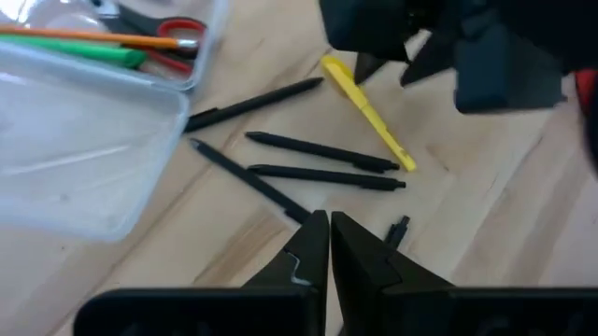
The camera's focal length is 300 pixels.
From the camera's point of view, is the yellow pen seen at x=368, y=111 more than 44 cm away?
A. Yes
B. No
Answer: B.
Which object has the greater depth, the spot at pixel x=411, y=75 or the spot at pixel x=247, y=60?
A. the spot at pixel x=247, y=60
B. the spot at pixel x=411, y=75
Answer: A.
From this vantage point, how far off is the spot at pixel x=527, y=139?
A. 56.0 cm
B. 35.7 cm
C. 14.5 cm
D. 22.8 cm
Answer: B.
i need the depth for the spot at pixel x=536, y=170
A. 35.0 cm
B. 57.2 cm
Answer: A.
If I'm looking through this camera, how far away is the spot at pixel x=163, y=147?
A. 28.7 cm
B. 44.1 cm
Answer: A.
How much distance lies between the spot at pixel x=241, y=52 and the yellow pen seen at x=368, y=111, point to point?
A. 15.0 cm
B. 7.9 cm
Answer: A.
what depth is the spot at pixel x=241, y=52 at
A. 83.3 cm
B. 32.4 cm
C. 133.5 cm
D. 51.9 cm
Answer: B.
